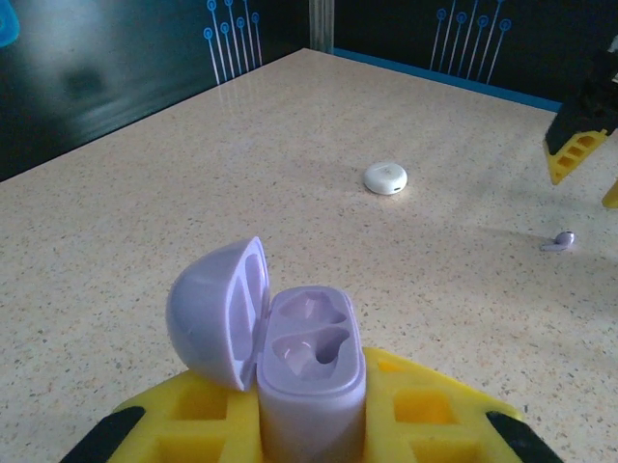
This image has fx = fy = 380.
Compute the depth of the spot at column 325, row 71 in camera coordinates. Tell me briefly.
About 27.8 inches from the camera.
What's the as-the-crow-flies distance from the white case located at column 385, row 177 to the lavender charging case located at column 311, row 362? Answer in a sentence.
It comes to 14.8 inches.
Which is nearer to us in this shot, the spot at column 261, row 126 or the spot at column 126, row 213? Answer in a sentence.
The spot at column 126, row 213 is in front.
